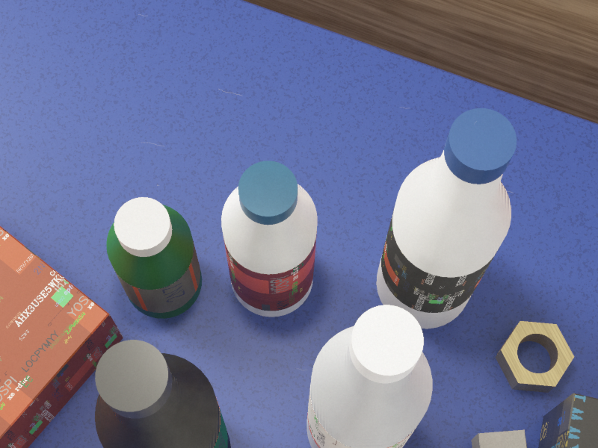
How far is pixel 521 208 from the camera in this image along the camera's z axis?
0.739 metres

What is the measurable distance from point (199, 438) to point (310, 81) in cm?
30.6

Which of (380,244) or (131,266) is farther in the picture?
(380,244)

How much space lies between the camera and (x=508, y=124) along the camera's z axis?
50.6 centimetres

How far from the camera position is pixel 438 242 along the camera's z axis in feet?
1.872

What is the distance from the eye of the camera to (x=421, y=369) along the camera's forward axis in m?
0.541

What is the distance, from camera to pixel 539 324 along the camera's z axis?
2.273ft

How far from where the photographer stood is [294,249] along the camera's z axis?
23.82 inches

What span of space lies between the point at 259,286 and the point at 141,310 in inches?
3.83

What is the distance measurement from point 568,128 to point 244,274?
0.848 ft

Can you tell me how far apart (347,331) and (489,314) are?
7.13 inches

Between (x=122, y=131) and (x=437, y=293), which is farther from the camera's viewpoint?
(x=122, y=131)

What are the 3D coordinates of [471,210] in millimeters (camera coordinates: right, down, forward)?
(83, -7, 545)

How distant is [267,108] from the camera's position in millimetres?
760

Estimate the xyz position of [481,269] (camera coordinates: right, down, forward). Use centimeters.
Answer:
(9.7, 2.4, 60.7)

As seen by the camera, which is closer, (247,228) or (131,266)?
(247,228)

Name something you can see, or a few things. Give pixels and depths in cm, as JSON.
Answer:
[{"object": "bottle", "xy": [370, 383], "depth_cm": 49.3}]

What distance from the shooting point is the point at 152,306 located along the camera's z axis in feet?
2.246
